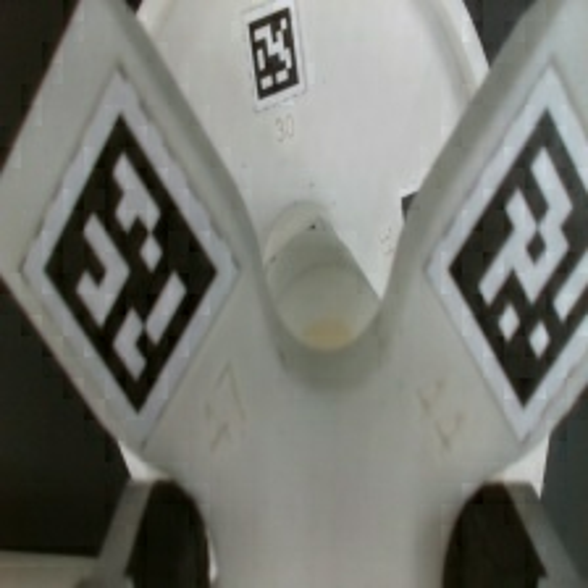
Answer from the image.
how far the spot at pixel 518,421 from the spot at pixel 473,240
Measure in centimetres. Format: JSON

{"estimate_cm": 2}

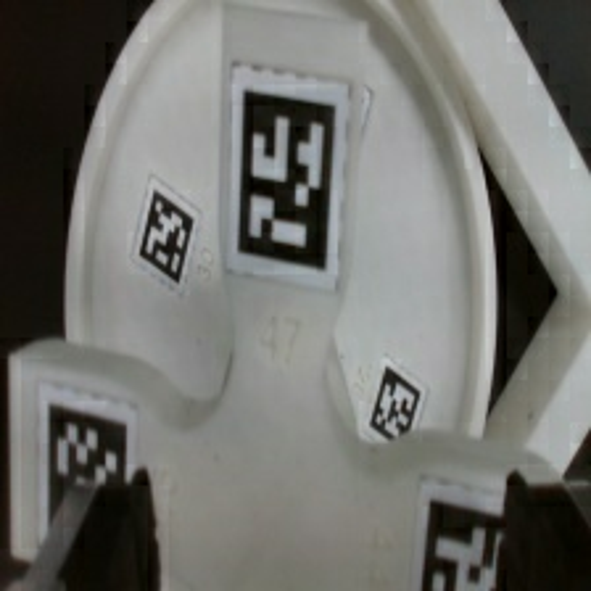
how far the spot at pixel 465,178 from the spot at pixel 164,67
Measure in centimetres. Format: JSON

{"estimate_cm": 14}

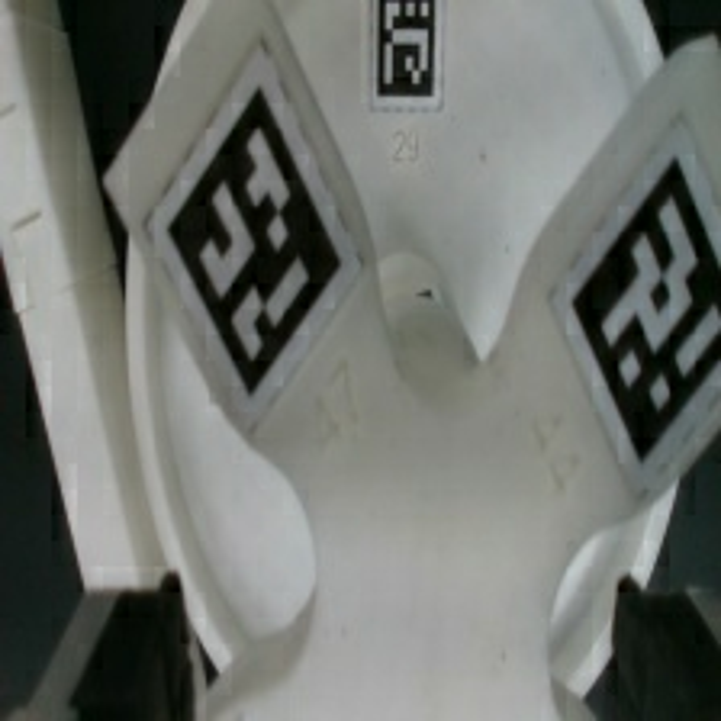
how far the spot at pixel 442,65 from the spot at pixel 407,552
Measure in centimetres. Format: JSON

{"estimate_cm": 12}

